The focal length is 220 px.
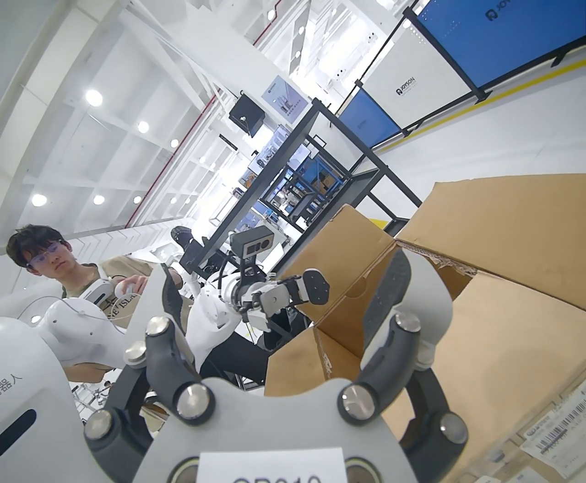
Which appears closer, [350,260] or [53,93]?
[350,260]

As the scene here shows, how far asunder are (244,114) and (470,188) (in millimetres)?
3888

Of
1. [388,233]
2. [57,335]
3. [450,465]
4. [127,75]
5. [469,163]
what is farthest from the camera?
[127,75]

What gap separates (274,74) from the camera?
3.32m

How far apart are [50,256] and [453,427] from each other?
1205 mm

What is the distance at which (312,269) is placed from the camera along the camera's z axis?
35.1 cm

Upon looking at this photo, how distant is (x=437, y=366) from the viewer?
0.21 m

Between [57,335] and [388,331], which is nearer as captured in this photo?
[388,331]

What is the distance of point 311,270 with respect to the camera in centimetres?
35.1

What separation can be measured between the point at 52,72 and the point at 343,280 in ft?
16.32

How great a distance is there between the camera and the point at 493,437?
0.14m

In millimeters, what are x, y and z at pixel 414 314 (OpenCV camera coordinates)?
(43, 25, 72)

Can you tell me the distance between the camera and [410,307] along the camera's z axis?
0.244ft

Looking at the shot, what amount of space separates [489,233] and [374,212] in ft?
6.50

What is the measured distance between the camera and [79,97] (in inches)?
137.09

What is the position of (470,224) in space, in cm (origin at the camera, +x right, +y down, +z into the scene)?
(23.8, -2.0, 27.1)

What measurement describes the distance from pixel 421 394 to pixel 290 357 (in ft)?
1.23

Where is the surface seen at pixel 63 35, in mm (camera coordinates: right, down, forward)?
(-3191, -2985, 2730)

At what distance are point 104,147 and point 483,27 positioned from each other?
6219 millimetres

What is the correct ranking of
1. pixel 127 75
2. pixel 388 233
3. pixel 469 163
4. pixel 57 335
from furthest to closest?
pixel 127 75 → pixel 469 163 → pixel 388 233 → pixel 57 335

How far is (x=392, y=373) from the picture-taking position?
0.202 feet

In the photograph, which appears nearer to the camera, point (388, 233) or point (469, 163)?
point (388, 233)

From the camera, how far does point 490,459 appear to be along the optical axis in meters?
0.13
